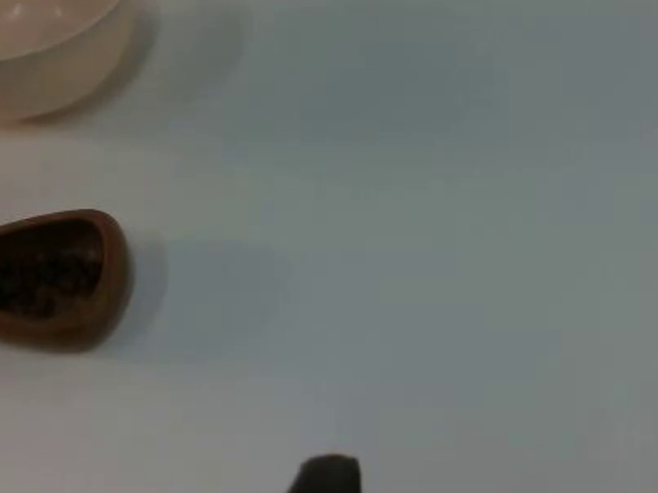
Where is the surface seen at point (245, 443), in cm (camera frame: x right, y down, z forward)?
(-3.6, 8.5, 43.3)

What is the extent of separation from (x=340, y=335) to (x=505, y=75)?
0.21 m

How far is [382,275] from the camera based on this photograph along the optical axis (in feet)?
1.60

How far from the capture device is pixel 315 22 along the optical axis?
0.62 m

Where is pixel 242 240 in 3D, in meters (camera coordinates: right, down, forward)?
(-0.044, -0.003, 0.510)

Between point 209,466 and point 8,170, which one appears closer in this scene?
point 209,466

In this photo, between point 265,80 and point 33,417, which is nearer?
point 33,417

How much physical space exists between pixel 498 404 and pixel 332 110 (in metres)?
0.21

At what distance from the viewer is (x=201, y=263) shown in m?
0.50

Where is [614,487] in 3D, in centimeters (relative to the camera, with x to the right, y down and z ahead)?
(11.8, 10.0, 40.5)

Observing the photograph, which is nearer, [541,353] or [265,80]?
[541,353]

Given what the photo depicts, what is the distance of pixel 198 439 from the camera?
43.6 centimetres

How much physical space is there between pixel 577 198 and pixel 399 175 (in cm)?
9.5

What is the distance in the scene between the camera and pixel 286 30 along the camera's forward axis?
62.0 cm

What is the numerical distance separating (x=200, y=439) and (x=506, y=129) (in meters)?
0.24

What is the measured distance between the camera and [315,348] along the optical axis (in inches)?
18.20

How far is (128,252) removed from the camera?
19.33 inches

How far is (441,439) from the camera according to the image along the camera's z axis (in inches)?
16.78

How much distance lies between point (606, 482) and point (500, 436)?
1.88 inches

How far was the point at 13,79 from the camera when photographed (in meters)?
0.52

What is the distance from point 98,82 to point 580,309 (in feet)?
0.95
